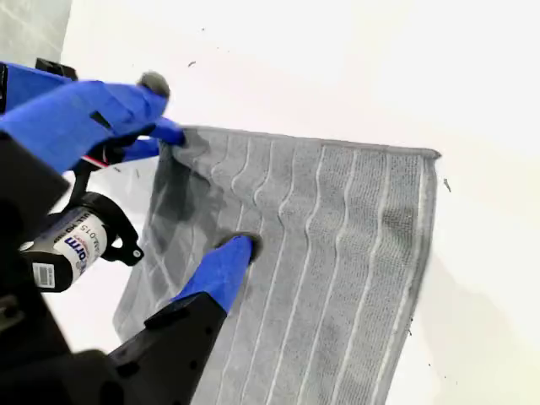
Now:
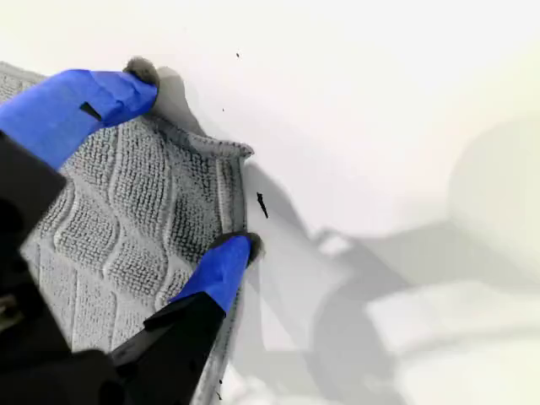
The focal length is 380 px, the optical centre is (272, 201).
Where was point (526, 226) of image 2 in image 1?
out of view
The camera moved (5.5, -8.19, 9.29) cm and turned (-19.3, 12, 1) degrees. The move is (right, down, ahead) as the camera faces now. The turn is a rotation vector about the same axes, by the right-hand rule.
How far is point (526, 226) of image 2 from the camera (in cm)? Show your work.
Same point in image 1: out of view, so can't triangulate
Depth by eye ≈ 10.3 cm
